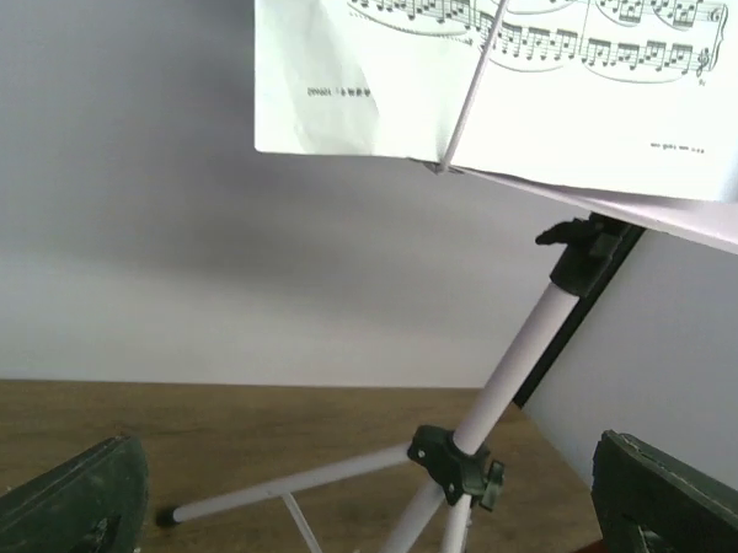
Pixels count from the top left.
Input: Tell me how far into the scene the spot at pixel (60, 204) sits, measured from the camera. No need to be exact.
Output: That's 49 cm.
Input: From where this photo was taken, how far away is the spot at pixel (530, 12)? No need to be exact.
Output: I'd estimate 17 cm.
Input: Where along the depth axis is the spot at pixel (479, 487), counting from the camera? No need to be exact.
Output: Looks like 32 cm.
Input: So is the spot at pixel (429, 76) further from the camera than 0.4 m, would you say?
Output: no
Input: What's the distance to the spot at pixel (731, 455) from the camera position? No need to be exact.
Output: 71 cm or so.
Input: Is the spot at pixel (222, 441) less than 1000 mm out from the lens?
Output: yes
